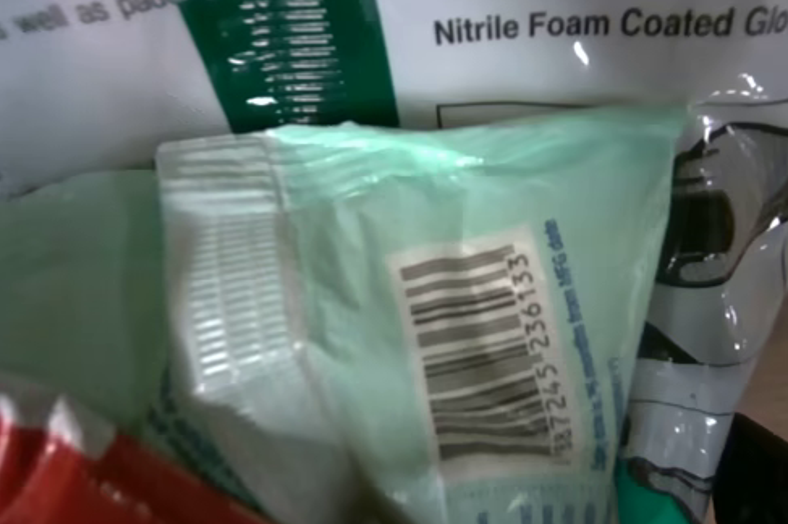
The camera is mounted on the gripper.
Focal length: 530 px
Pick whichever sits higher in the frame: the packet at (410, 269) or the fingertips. the packet at (410, 269)
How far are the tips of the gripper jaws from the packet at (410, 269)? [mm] 54
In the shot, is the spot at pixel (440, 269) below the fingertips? no
